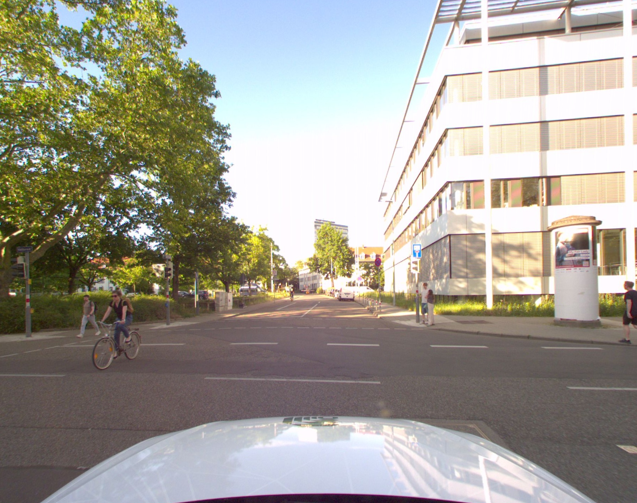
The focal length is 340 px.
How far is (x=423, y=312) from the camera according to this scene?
51.1ft

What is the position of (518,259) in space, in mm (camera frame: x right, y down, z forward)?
(13715, 682, 23965)

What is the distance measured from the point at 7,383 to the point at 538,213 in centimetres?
2799

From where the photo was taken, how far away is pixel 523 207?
24.2 metres

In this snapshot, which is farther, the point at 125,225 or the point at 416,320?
the point at 125,225

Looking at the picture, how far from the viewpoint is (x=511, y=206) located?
957 inches

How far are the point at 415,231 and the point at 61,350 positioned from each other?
3425 cm

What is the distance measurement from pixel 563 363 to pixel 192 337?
10767 millimetres

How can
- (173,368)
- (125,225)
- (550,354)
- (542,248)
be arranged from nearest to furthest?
(173,368), (550,354), (542,248), (125,225)

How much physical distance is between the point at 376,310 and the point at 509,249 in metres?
10.1

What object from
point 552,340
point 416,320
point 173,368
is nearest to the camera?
point 173,368

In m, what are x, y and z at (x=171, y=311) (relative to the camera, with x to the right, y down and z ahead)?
(-8.64, 3.50, 19.28)

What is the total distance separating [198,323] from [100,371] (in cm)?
1119

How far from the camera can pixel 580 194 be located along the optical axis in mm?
24121

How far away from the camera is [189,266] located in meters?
30.5

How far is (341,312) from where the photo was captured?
76.3 ft

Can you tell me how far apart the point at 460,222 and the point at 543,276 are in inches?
259

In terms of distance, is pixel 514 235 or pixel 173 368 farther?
pixel 514 235

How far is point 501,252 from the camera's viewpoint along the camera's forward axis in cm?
2412

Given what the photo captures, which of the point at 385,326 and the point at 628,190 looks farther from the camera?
the point at 628,190

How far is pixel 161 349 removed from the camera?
358 inches

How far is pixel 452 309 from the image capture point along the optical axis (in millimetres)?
18155

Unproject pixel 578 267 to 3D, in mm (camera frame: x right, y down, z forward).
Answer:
(9711, 661, 13088)
